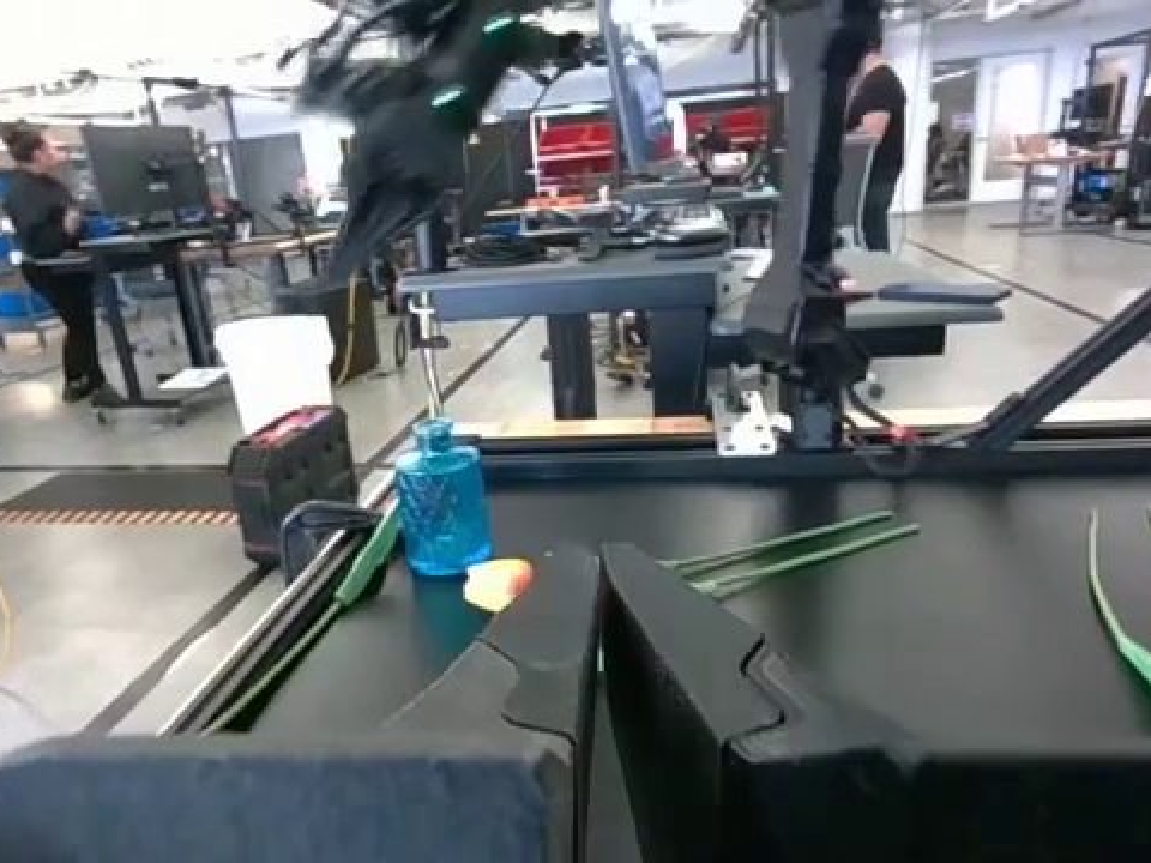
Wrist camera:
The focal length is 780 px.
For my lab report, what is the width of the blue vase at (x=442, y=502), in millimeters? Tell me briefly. A grasp on the blue vase at (x=442, y=502) requires a jaw opening of about 58 mm.
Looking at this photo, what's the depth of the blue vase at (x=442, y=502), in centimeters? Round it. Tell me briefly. Along the camera's viewing axis, the blue vase at (x=442, y=502) is 55 cm out.
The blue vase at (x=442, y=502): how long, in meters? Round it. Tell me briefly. The real-world length of the blue vase at (x=442, y=502) comes to approximately 0.11 m.
